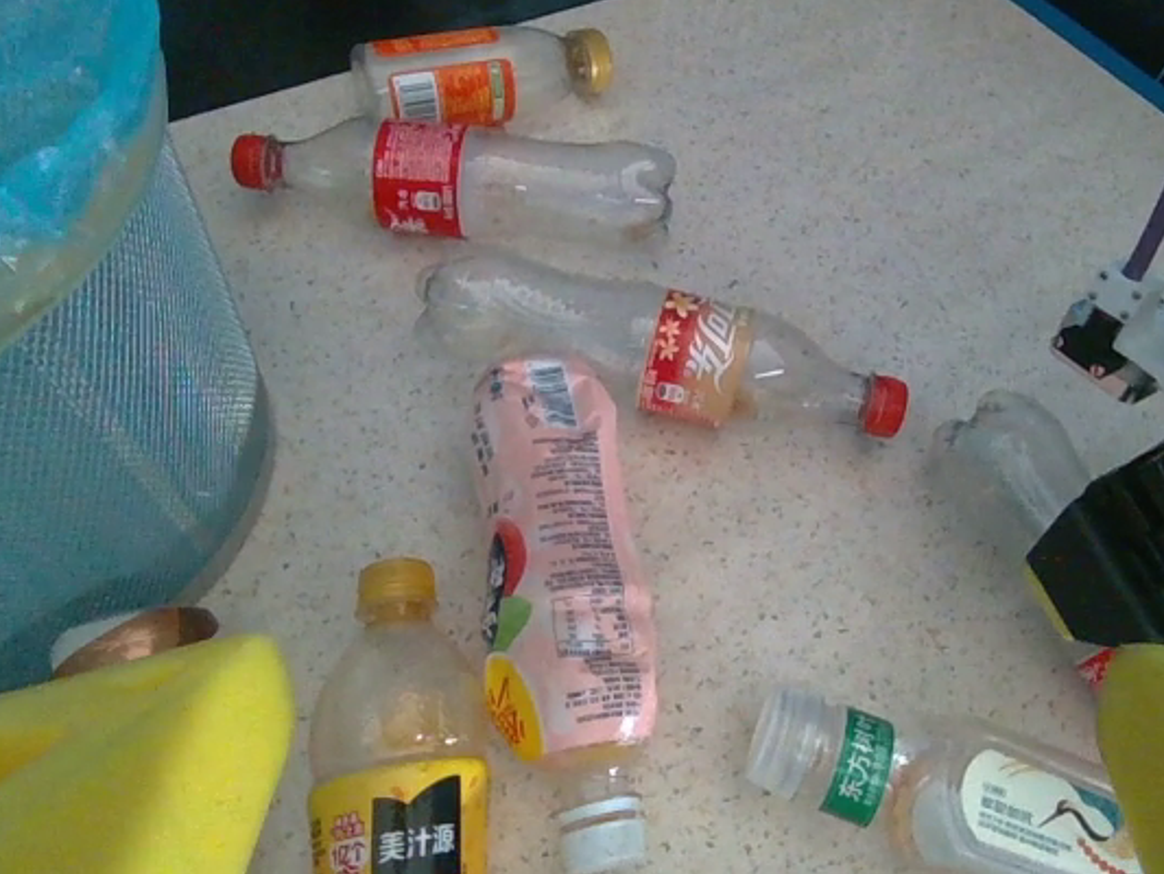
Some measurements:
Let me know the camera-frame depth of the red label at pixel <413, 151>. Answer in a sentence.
The z-distance from the camera to the red label at pixel <413, 151> is 45.3 cm.
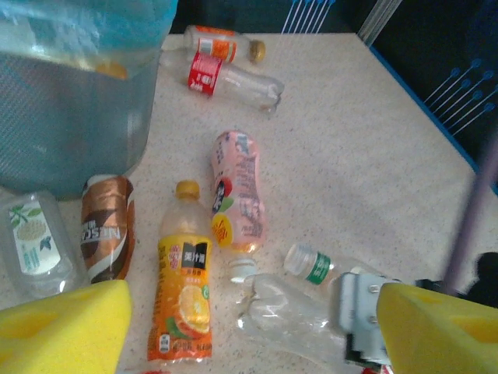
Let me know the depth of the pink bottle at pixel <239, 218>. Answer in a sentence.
The z-distance from the camera to the pink bottle at pixel <239, 218> is 35.8 cm.
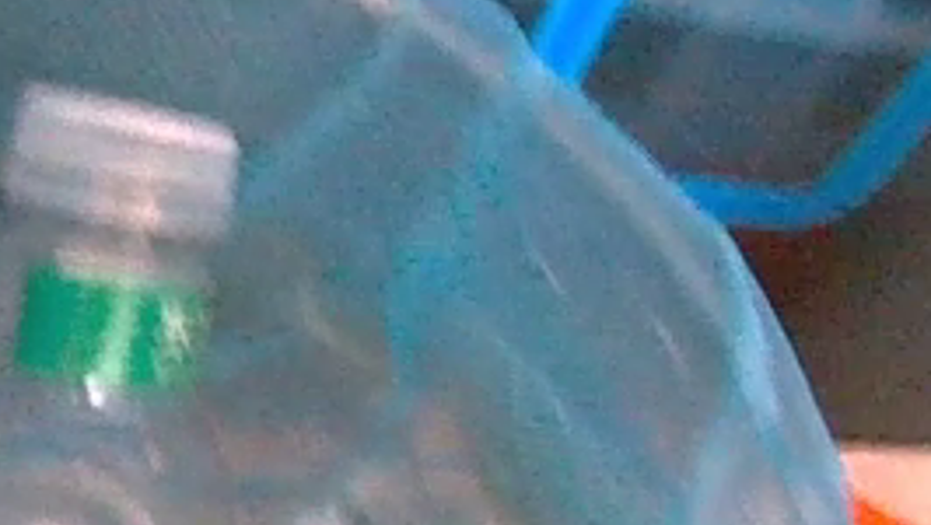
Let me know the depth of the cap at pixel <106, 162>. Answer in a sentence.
The z-distance from the camera to the cap at pixel <106, 162> is 23.2 cm.
